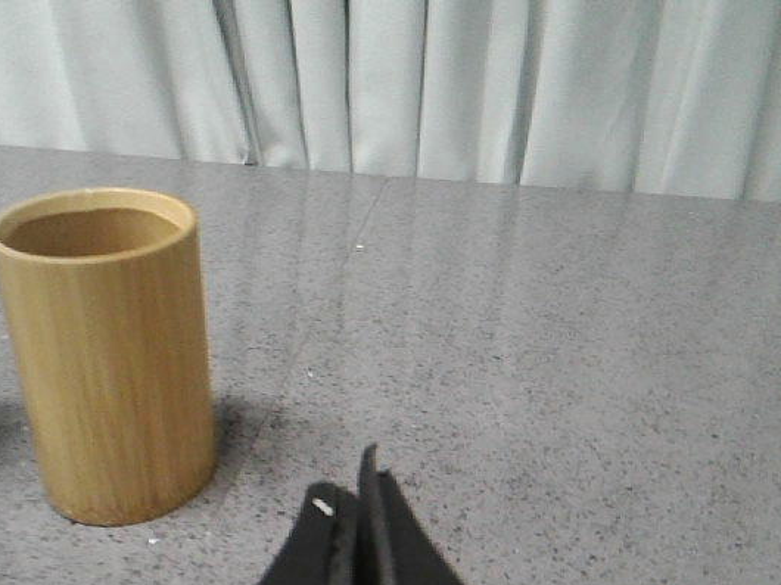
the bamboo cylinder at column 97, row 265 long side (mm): 150
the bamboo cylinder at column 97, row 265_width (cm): 7.6
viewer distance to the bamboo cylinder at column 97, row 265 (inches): 10.4
